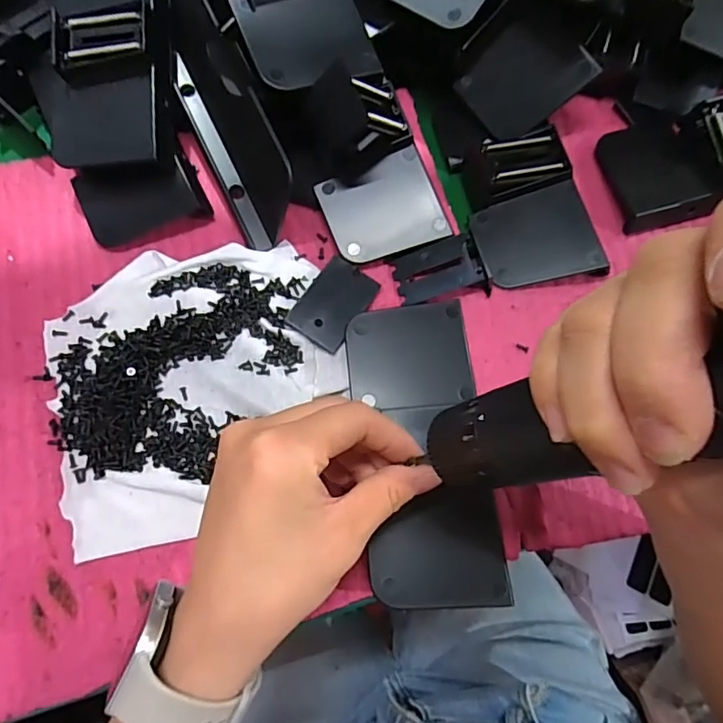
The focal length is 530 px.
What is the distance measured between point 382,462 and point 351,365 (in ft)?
0.225

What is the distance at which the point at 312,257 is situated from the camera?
34.1cm

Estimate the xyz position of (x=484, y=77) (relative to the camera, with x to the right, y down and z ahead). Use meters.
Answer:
(0.081, -0.189, 0.348)

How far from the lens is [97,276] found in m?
0.334

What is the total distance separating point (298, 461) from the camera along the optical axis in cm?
19.6

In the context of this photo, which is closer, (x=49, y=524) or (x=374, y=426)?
(x=374, y=426)

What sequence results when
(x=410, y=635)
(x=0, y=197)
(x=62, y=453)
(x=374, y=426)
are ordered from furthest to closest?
(x=410, y=635)
(x=0, y=197)
(x=62, y=453)
(x=374, y=426)

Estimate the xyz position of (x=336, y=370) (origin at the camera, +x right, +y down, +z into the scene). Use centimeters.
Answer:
(-1.5, 0.6, 31.8)

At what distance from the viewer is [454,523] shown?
0.278 m

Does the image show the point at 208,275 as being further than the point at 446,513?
Yes

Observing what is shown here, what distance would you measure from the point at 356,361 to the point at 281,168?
14.8 centimetres

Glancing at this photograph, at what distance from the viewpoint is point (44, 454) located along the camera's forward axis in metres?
0.300

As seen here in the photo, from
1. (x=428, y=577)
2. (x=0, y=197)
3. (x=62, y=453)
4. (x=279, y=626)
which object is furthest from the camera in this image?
(x=0, y=197)

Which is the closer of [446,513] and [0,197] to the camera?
[446,513]

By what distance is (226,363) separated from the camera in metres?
0.316

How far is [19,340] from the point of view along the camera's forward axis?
320 mm

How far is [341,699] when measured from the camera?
18.28 inches

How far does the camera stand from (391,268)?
340 millimetres

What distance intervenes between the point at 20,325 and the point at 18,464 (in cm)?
8.5

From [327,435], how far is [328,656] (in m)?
0.385

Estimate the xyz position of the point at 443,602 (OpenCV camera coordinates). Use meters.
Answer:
(0.041, 0.121, 0.266)

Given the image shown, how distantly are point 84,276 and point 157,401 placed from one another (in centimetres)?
10.0

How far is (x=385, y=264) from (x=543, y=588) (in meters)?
0.381
